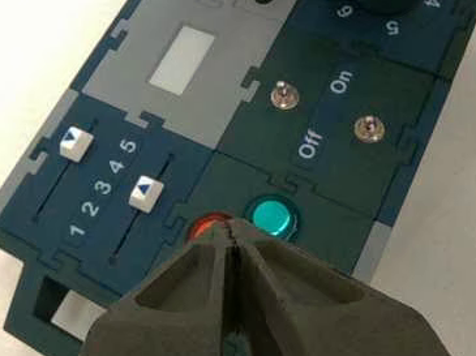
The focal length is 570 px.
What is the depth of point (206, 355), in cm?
7.5
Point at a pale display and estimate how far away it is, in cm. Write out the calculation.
Position in the image: (181, 59)
Edge pixels: (163, 89), (200, 30)
Size in pixels = sqrt((200 - 163)**2 + (89 - 30)**2) = 70 px
Actual size ~ 4.8 cm
Depth = focal length * actual size / size in pixels = 570 * 4.8 / 70 = 39.1 cm
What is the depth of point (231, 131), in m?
0.345
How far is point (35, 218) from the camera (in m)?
0.339
